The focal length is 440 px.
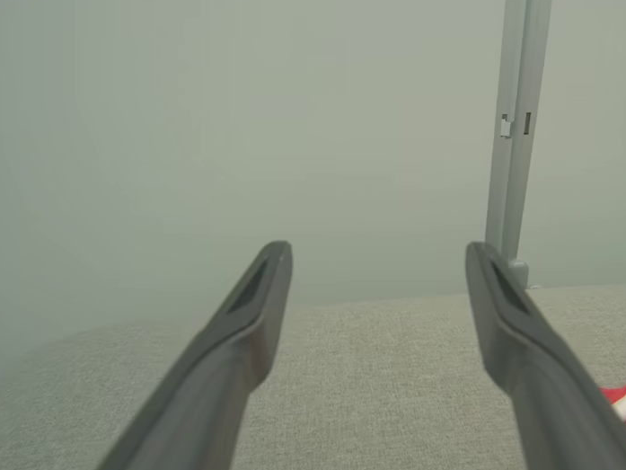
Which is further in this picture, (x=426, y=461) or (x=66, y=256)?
(x=66, y=256)

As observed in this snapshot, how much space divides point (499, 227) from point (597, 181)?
0.584 ft

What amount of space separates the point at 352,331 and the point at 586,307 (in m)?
0.23

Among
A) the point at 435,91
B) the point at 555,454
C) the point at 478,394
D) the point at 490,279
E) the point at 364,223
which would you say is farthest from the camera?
the point at 364,223

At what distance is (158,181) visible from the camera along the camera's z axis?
68.8 cm

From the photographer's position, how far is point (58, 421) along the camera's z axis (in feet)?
1.11

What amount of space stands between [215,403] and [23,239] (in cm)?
79.2

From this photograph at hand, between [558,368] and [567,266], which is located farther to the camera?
[567,266]

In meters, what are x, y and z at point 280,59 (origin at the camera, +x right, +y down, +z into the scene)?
(-0.043, -0.244, 0.612)

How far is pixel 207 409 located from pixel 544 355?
0.06 m

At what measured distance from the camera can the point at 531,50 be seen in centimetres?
59.8

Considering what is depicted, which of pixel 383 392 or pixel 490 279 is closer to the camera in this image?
pixel 490 279

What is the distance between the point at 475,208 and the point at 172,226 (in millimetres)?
485

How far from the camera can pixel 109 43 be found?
612 millimetres

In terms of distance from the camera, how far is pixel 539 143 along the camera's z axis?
2.143ft

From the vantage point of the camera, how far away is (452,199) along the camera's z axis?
2.245 feet

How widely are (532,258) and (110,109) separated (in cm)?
71.3

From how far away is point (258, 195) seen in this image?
0.69 metres

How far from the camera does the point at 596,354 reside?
32.3 cm

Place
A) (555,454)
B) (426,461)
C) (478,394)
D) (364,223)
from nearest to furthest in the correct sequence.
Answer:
(555,454)
(426,461)
(478,394)
(364,223)

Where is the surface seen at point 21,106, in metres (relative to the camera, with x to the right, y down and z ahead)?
(-0.407, -0.181, 0.649)

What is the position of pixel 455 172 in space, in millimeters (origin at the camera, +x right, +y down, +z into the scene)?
(225, -98, 666)

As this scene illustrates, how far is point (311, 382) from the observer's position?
1.098 feet
